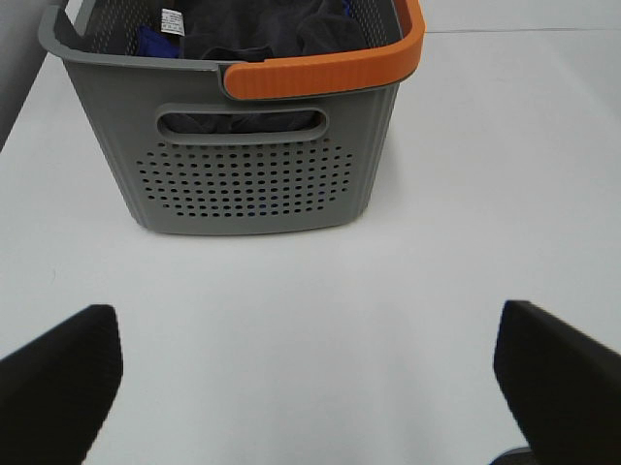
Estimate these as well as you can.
**Can you tell me the distance from the gripper's fingers to the grey basket at (298, 179), in centimetres? A rough figure will do.**
Estimated at 28 cm.

